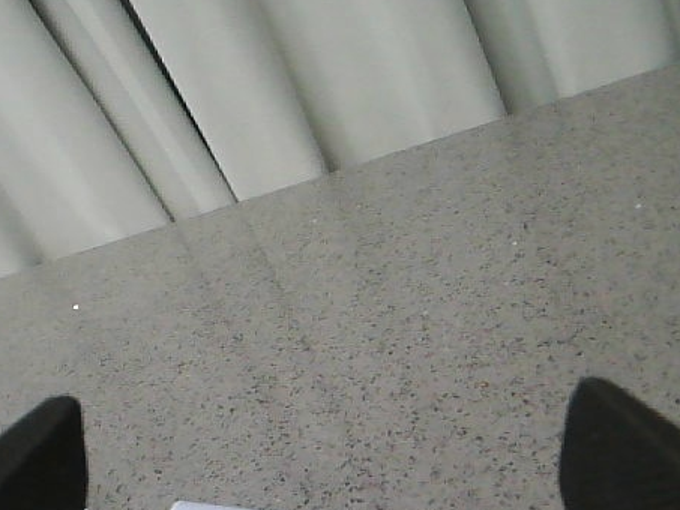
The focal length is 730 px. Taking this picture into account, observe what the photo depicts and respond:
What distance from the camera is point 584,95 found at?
607 millimetres

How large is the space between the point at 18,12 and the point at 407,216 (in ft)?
1.315

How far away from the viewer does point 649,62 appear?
60.1cm

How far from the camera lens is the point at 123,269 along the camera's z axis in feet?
2.228

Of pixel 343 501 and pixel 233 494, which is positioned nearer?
pixel 343 501

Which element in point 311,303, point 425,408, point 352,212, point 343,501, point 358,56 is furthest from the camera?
point 358,56

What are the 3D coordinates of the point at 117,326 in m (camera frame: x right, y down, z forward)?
(-0.176, 0.056, 0.582)

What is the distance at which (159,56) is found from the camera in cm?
64.4

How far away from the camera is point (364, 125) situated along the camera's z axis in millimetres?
673

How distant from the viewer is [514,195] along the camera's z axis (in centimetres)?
51.3

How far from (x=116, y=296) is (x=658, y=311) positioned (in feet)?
1.443

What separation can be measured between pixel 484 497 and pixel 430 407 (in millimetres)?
65

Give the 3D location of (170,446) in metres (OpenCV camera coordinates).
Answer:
(-0.097, 0.109, 0.420)

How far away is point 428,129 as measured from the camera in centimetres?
64.9

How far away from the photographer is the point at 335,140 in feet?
2.246

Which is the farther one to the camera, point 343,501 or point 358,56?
point 358,56

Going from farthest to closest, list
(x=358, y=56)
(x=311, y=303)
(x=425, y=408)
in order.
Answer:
(x=358, y=56), (x=311, y=303), (x=425, y=408)

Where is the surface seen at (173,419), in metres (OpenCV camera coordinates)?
(-0.100, 0.099, 0.443)

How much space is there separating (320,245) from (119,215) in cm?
27.7

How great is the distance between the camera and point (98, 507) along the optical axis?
0.400m

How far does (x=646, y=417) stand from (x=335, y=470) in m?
0.270

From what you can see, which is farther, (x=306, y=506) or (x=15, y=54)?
(x=15, y=54)

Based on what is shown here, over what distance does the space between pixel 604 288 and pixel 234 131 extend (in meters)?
0.391
